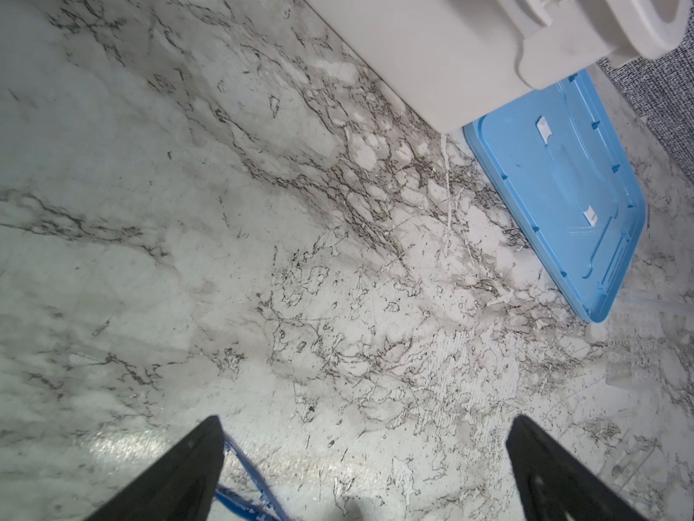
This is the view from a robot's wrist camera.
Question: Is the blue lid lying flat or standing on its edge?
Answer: Lying flat

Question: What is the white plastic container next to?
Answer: A blue plastic lid

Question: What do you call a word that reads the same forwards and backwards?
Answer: A palindrome

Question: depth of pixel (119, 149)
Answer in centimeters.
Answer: I'd say 19.7 cm.

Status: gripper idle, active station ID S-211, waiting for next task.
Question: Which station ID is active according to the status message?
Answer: The active station ID is S-211.

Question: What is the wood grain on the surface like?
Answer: It isn't wood grain; it's a marble pattern

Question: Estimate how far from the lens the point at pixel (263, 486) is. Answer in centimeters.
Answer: About 21.1 cm from the camera.

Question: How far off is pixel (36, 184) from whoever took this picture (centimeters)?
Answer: 18.1 cm or so.

